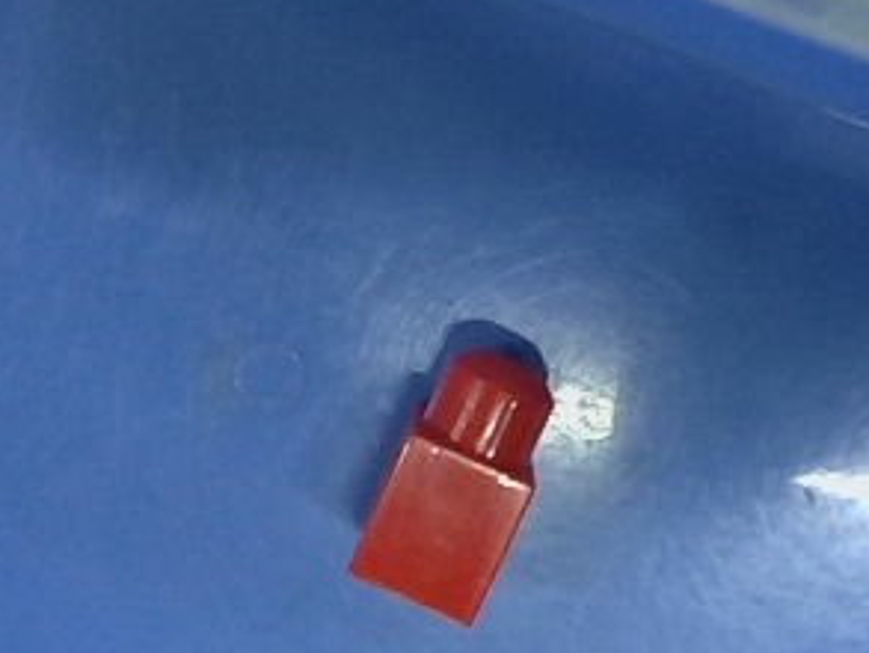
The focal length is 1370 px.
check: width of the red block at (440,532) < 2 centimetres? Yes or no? No.
